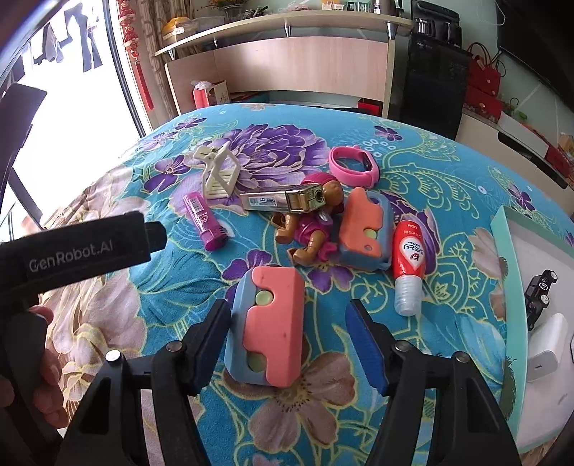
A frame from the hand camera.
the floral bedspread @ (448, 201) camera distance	188 millimeters
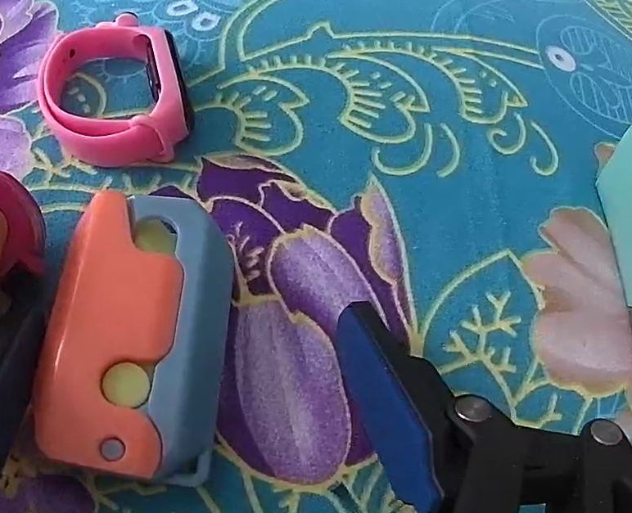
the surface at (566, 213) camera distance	155 millimeters
